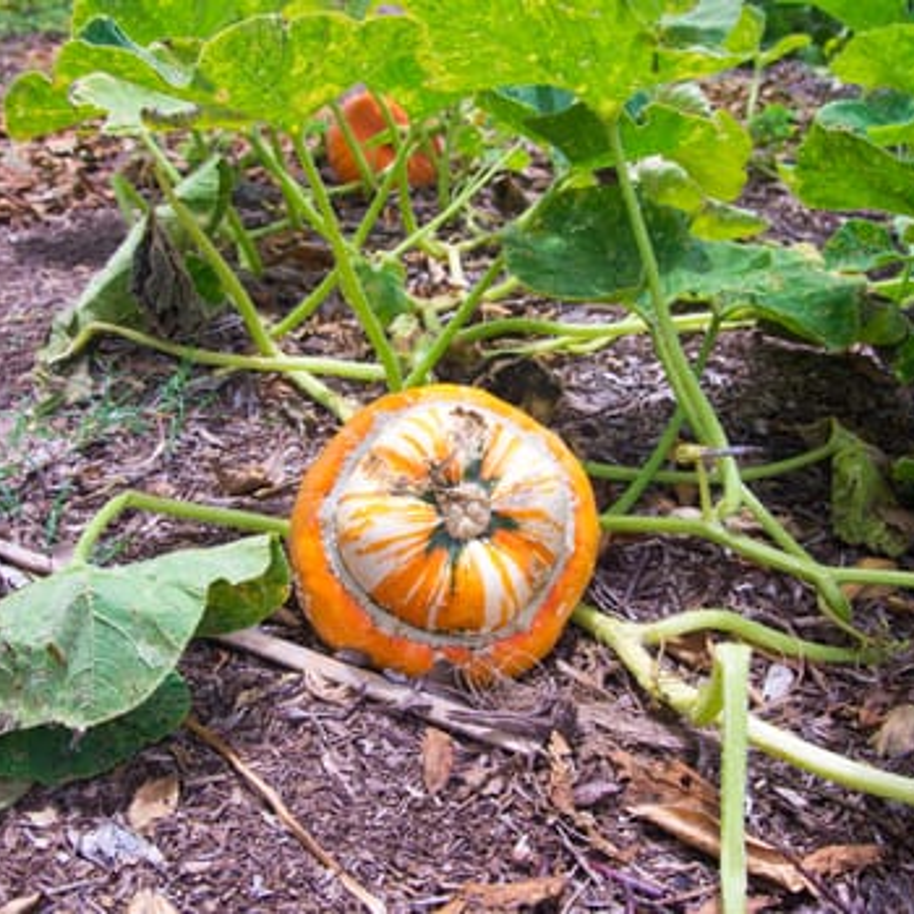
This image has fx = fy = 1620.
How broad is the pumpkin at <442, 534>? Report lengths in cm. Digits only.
22.0
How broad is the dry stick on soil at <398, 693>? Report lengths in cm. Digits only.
1.9
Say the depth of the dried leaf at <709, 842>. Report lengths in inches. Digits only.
40.7
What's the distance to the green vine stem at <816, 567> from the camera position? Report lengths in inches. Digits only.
47.2
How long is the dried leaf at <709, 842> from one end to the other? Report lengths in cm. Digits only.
12.4
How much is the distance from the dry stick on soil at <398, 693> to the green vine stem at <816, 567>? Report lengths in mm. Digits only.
322
